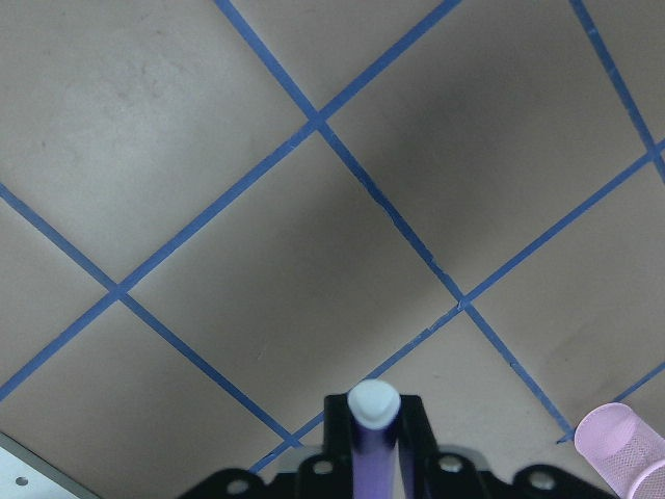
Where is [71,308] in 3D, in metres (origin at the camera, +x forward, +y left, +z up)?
(0.443, 0.243, -0.052)

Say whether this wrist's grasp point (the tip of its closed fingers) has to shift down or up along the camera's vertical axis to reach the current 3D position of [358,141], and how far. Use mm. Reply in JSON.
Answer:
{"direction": "up", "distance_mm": 156}

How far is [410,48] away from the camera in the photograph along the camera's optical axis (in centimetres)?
41.4

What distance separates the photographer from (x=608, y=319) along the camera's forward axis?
53.9 cm

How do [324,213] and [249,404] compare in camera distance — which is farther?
[249,404]

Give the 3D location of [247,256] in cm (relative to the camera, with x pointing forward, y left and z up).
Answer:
(45.3, 8.2, -0.5)

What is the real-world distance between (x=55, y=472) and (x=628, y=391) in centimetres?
64.8

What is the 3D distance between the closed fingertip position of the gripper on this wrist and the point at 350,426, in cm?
1.9

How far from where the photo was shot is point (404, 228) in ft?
1.53

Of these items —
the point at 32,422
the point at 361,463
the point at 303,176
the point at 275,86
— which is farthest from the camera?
the point at 32,422

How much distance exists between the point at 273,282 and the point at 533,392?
13.02 inches

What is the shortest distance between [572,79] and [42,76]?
0.46 meters

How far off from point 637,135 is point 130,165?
47.7 cm

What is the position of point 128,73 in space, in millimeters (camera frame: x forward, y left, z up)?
(389, 167, 144)

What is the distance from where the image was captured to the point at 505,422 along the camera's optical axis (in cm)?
56.5

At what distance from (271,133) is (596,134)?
0.31 metres

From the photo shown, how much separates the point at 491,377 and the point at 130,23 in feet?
1.62

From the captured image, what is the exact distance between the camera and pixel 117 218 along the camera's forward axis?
424mm

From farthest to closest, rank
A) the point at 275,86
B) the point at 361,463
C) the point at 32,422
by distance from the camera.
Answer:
the point at 32,422
the point at 275,86
the point at 361,463

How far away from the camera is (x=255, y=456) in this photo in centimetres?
52.7

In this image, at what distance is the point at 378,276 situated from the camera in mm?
479

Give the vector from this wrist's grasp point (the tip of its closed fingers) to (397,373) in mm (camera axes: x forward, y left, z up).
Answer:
(360, -54, -75)

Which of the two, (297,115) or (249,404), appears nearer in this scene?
(297,115)

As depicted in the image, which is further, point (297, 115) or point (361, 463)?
point (297, 115)

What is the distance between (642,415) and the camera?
59.6 centimetres

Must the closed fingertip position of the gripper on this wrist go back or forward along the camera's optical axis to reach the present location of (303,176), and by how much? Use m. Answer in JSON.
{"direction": "forward", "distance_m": 0.276}

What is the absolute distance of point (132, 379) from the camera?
18.71 inches
